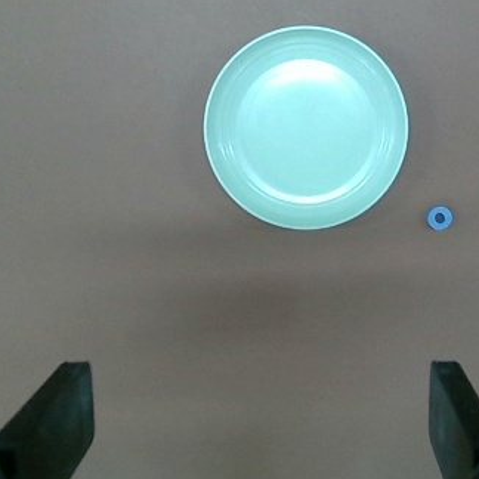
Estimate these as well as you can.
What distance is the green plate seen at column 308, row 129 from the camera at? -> About 22.6 in
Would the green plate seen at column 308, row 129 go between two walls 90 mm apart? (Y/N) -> N
